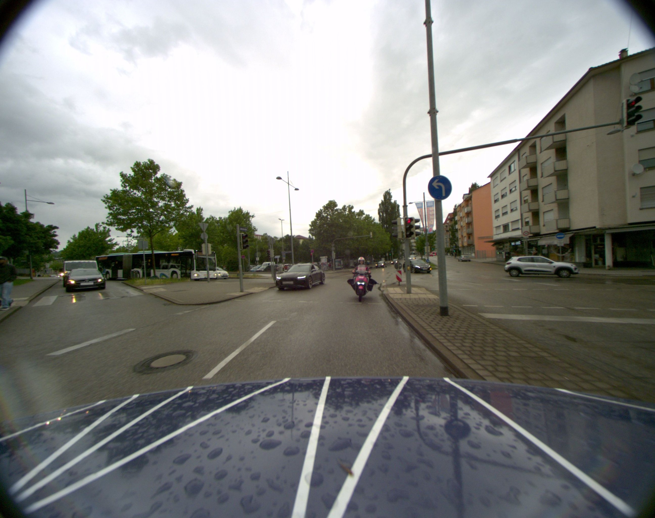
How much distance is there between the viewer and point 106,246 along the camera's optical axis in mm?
44175

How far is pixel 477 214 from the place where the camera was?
194 ft

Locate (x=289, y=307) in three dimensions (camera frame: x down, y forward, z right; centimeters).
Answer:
(169, 843, -143)

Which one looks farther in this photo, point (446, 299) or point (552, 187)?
point (552, 187)

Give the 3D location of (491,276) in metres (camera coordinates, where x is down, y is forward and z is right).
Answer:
(1.16, 18.22, 12.88)

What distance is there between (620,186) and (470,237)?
48.2 m

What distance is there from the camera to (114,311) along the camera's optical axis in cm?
842

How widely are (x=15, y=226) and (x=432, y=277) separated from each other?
4138 cm

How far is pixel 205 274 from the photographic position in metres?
21.2

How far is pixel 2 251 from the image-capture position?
65.3 feet

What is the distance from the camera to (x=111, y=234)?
44.8 m

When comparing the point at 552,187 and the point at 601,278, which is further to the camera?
the point at 552,187

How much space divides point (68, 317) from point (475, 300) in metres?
14.3

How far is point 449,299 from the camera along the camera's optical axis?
8.97 m

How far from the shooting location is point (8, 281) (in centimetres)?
832

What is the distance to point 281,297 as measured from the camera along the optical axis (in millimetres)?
11046

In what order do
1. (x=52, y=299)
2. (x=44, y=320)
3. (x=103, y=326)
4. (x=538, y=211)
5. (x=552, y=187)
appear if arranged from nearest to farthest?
(x=103, y=326)
(x=44, y=320)
(x=52, y=299)
(x=552, y=187)
(x=538, y=211)

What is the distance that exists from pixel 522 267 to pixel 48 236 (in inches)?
1992

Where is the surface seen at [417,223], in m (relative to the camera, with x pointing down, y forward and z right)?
(-1.50, 9.19, 3.54)

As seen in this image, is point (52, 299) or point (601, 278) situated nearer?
point (52, 299)

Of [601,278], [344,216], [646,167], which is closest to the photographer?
[601,278]

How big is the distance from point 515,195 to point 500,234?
938 centimetres

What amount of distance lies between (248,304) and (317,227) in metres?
39.6
